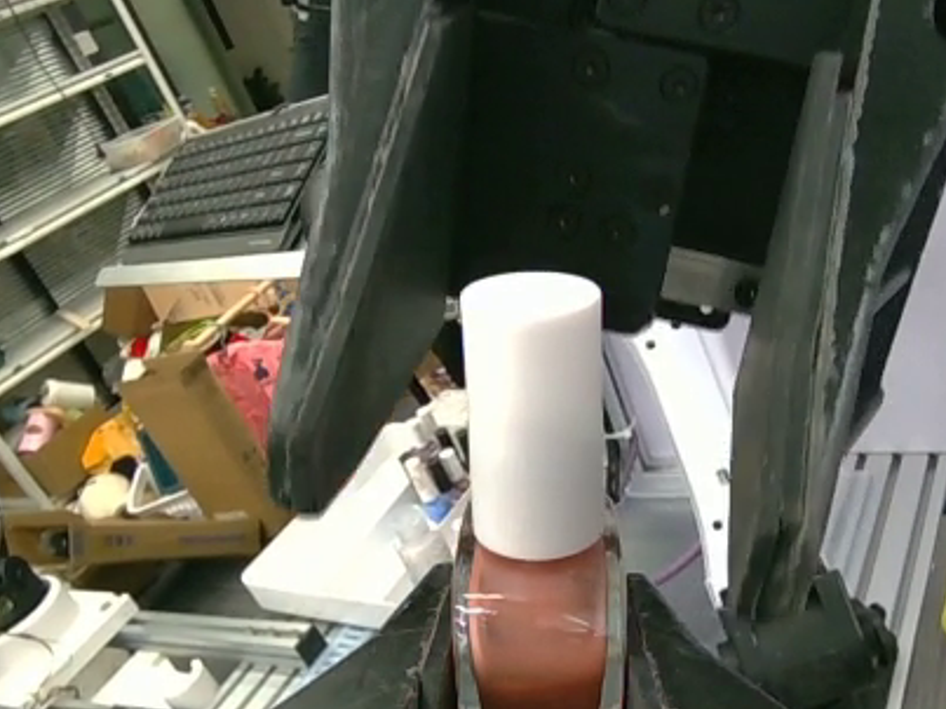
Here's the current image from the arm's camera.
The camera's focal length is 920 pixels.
Edge to edge, how wide is the white cap seen at (534, 372) (mm)? Use a full sentence.
Measured across, the white cap seen at (534, 372) comes to 15 mm.
Give an estimate of the overall length of the white cap seen at (534, 372). I need it in mm. Use a full sentence.
The length of the white cap seen at (534, 372) is about 33 mm.
Please give distance of the white cap seen at (534, 372) from the small polish bottle seen at (541, 583). I need it in mm. Use a full sentence.
The Euclidean distance from the white cap seen at (534, 372) to the small polish bottle seen at (541, 583) measures 25 mm.
